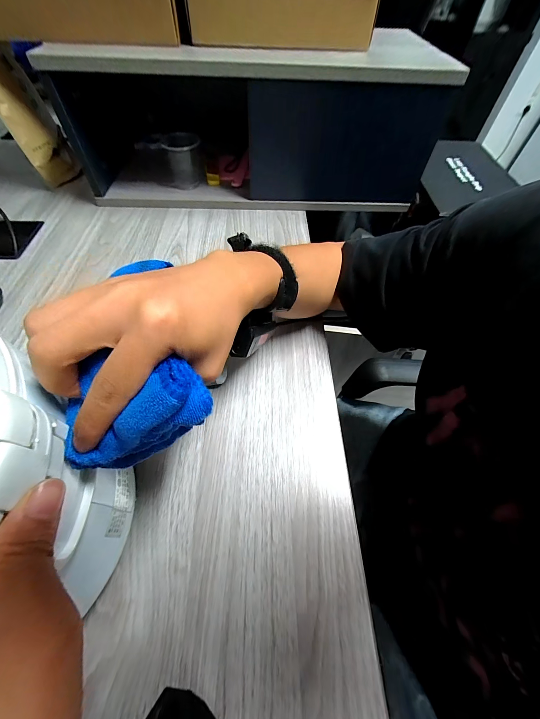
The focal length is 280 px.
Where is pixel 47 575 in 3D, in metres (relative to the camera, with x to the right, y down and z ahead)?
(-0.074, 0.072, 0.093)

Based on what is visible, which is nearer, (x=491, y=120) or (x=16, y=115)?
(x=16, y=115)

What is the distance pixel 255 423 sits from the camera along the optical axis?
0.306 m

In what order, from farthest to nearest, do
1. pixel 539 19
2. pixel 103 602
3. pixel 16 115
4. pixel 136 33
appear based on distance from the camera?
pixel 539 19, pixel 16 115, pixel 136 33, pixel 103 602

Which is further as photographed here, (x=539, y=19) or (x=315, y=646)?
(x=539, y=19)

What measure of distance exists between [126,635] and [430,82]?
0.709 meters

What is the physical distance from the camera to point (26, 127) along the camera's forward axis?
0.488 meters

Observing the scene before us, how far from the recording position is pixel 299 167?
1.764 feet

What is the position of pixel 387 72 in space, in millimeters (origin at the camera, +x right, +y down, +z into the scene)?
(159, -390, 379)

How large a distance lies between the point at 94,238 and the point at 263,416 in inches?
16.75

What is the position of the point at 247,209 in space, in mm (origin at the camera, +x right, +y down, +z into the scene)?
(-43, -289, 536)

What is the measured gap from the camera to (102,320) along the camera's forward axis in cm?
13.8

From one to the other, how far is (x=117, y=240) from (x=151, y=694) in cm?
55.3

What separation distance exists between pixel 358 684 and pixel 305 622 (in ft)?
0.160

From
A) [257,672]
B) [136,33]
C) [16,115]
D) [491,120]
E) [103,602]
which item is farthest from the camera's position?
[491,120]

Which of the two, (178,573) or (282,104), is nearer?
(178,573)

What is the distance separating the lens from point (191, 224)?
0.508 metres

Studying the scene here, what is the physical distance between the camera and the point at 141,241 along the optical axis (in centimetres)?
47.7

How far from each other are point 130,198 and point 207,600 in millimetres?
616

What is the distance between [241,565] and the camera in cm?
23.7

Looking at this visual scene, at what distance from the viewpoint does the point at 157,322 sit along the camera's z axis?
0.453 ft

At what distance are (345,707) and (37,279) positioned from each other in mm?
582

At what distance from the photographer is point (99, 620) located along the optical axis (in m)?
0.215
